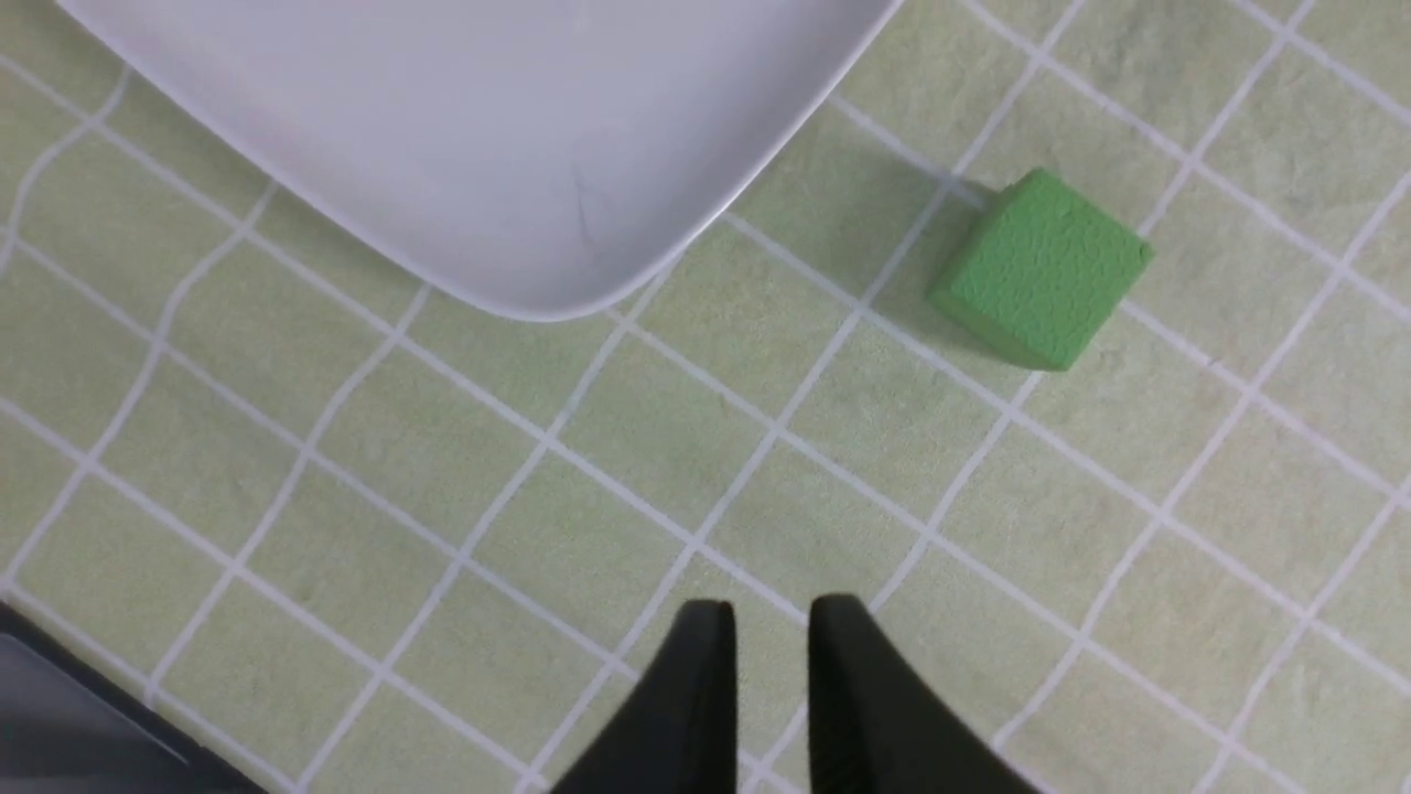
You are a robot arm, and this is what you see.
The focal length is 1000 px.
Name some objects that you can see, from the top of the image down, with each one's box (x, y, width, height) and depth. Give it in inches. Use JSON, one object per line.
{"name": "white plate", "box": [60, 0, 841, 321], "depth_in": 10.3}
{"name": "green cube", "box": [928, 169, 226, 202], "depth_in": 9.2}

